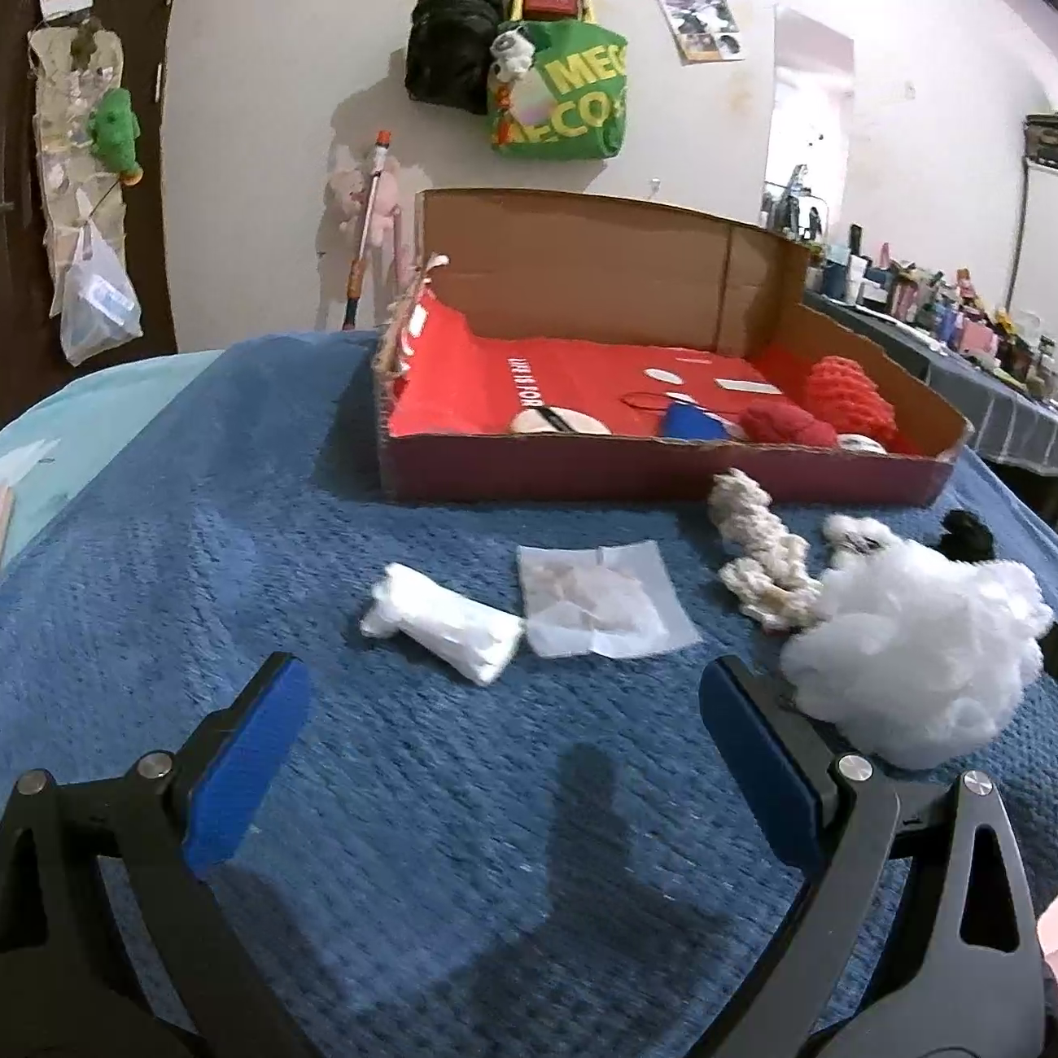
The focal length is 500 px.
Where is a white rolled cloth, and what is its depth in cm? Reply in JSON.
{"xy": [442, 623], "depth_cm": 15.0}
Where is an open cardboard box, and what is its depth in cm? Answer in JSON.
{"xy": [670, 481], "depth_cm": 22.2}
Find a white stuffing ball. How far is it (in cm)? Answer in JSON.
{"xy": [922, 660], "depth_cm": 9.7}
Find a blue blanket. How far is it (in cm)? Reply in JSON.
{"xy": [426, 815], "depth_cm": 11.4}
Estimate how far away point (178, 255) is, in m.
1.12
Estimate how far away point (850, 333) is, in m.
0.32
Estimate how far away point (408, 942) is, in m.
0.08
